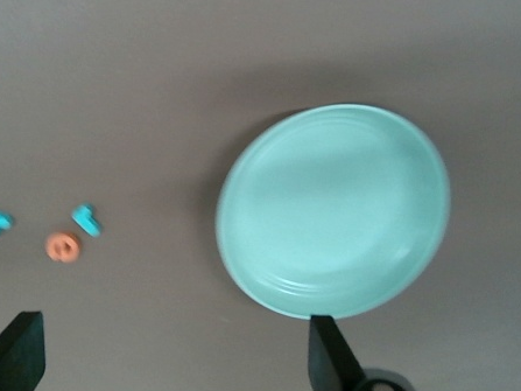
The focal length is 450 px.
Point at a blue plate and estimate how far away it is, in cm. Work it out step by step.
Location: (332, 204)
Opposite edges: (217, 210), (448, 210)
Size in the image = 448 − 217 = 231 px
True size ≈ 20.0 cm
Depth = focal length × true size ÷ size in the image = 450 × 20.0 ÷ 231 = 39.0 cm
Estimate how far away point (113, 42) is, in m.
0.348
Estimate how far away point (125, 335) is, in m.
0.430
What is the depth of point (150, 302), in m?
0.421
